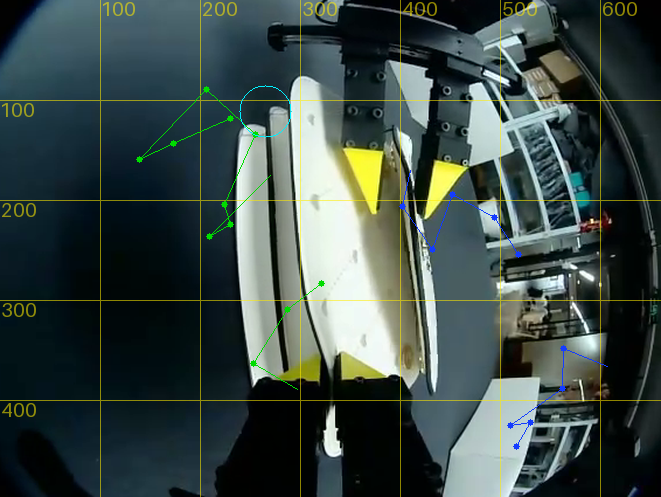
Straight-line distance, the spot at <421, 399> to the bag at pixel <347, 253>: 23 cm.
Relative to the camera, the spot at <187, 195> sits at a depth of 12 cm.
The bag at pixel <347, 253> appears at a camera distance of 13 cm.
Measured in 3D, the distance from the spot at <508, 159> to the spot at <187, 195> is 303 cm.
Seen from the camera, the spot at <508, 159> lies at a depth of 210 cm.
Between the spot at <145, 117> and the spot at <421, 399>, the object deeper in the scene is the spot at <421, 399>.
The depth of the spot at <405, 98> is 37 cm.
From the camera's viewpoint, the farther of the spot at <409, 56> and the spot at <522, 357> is the spot at <522, 357>.
